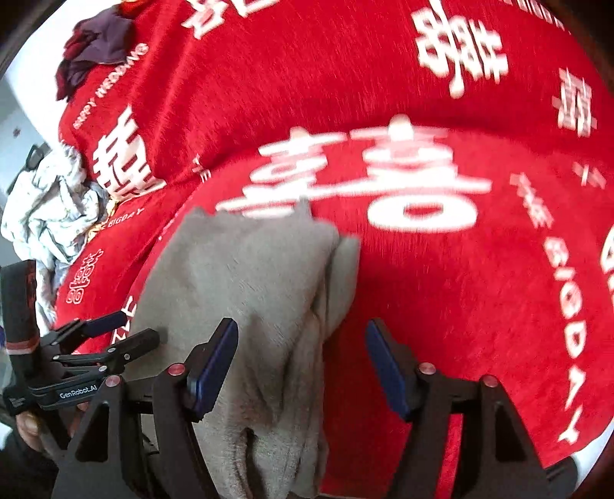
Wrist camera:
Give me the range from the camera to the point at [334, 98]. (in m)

0.323 meters

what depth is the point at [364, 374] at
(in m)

0.158 meters

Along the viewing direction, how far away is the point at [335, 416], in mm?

146 millimeters

